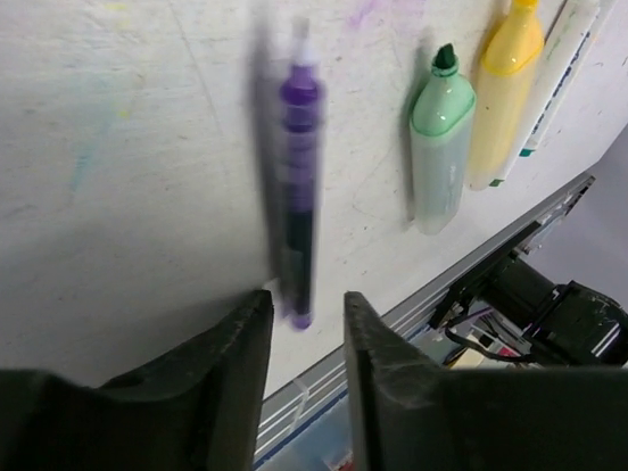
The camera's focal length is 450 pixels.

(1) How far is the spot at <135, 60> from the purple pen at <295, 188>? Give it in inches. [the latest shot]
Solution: 2.2 inches
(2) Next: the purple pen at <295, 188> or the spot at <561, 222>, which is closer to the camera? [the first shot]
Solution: The purple pen at <295, 188>, it seems.
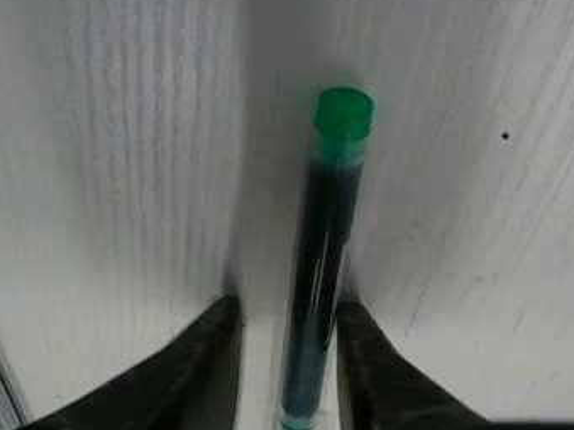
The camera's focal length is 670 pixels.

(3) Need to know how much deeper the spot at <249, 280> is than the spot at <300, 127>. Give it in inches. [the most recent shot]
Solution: About 1.0 inches further away.
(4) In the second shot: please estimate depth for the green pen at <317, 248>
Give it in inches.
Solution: Somewhere near 5.1 inches.
